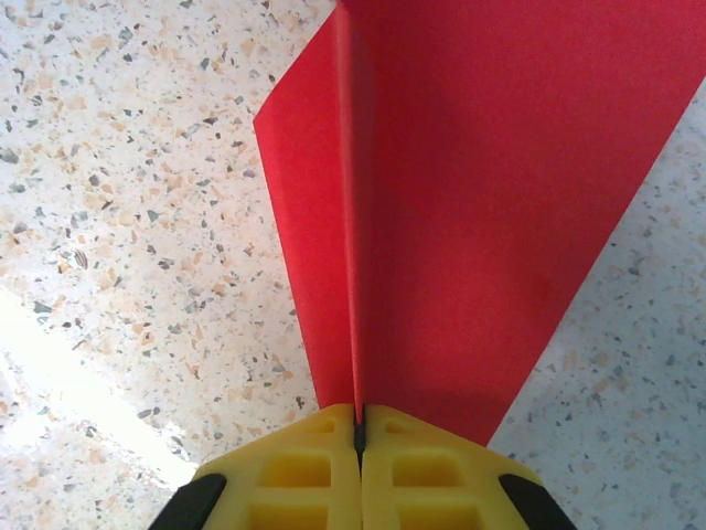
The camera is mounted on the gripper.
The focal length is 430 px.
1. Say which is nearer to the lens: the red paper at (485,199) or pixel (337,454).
pixel (337,454)
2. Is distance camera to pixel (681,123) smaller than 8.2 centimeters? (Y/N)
N
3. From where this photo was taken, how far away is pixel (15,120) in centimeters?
approximately 10.5 centimeters
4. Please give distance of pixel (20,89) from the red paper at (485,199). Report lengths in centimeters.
approximately 11.9 centimeters
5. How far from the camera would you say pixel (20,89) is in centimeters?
approximately 10.6 centimeters
